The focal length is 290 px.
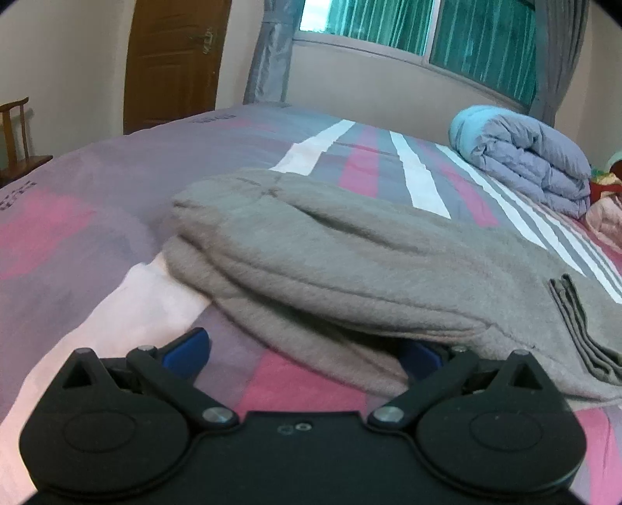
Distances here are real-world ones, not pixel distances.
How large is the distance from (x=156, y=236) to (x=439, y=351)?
0.189 metres

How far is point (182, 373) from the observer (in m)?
0.101

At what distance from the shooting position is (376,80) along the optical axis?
133.1 cm

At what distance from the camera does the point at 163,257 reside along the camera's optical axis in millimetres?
171

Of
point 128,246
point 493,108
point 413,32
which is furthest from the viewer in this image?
point 413,32

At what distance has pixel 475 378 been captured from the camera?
0.260 ft

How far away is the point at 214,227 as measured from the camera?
151mm

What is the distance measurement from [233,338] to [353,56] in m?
1.664

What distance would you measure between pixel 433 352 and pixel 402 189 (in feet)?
1.047

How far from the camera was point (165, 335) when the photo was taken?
0.125 meters

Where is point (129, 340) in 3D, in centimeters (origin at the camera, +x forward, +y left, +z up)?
(11.7, 8.4, -3.8)

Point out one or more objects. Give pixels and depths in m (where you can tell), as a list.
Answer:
- wooden door (175, 58): 1.348 m
- window (427, 27)
- striped bedsheet (97, 248): 0.163 m
- rolled lilac duvet (524, 163): 0.664 m

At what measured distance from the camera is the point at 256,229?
152 millimetres

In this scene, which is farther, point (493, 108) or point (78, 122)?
point (78, 122)

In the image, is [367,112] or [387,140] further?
[367,112]

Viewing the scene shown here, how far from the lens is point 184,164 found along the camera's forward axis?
1.044 ft

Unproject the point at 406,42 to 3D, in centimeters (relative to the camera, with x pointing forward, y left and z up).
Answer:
(122.7, -58.5, 125.9)

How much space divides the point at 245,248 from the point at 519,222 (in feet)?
1.537
